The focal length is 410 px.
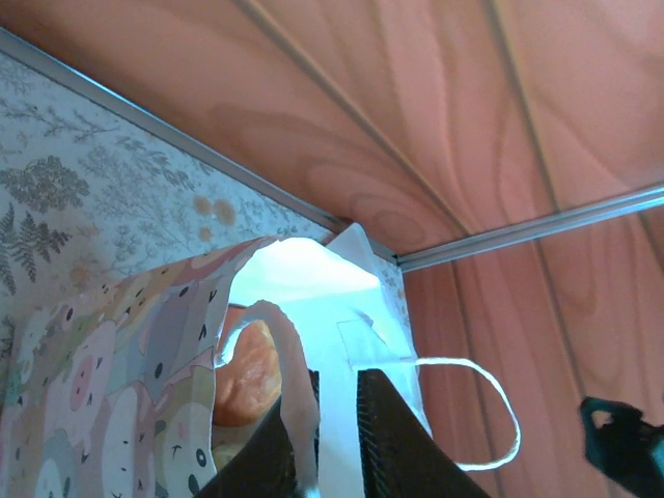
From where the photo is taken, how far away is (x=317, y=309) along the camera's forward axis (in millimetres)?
292

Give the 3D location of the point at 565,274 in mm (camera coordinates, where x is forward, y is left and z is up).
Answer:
(895, -520, -59)

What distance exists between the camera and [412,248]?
1.078 metres

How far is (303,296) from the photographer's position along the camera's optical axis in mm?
283

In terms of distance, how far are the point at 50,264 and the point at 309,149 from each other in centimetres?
39.2

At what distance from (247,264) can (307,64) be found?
38.1 cm

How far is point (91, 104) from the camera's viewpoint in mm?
425

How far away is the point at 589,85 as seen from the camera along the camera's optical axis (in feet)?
1.796

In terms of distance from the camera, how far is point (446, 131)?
2.040ft

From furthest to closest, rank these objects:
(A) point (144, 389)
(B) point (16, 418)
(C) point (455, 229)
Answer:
(C) point (455, 229), (B) point (16, 418), (A) point (144, 389)

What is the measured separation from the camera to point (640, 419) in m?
0.365

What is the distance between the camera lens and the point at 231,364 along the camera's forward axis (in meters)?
0.287

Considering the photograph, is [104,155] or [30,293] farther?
[104,155]

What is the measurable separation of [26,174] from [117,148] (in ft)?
0.335

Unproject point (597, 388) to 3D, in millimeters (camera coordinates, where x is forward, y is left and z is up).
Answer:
(808, -534, -283)

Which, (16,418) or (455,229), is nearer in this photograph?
(16,418)

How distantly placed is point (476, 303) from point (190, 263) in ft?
2.937

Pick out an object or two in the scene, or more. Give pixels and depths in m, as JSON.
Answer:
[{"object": "paper bag", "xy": [104, 364], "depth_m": 0.194}, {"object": "bread", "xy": [247, 375], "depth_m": 0.288}]
